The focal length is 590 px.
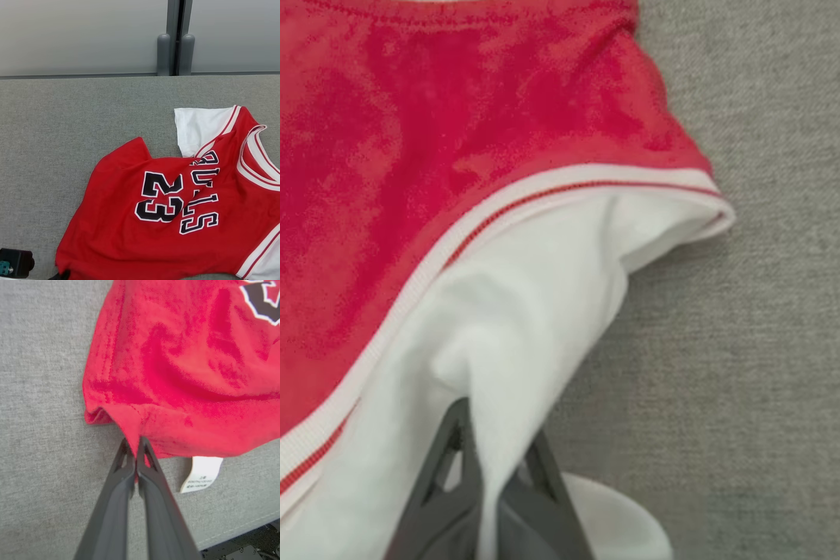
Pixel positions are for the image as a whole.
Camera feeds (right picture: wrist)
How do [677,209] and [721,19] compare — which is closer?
[677,209]

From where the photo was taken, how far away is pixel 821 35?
13.1cm

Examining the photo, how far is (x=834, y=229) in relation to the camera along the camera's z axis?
12.8 cm

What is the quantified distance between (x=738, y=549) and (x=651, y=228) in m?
0.069

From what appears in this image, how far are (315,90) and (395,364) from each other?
0.275 feet

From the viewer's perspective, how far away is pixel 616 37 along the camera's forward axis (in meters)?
0.135

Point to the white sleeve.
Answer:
[500, 347]

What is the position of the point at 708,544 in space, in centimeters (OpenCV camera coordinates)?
(3.1, 5.5, 12.6)

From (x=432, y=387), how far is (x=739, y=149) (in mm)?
83

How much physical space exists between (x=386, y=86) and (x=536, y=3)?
0.040 metres

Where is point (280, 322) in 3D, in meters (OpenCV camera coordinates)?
(-0.073, 0.011, 0.148)

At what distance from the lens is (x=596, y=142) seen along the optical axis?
4.97 inches

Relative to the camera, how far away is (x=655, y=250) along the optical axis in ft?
0.392

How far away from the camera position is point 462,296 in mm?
102

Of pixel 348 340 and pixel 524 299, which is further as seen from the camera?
pixel 348 340

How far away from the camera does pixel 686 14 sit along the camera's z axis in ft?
0.463

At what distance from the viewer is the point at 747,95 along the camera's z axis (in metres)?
0.135
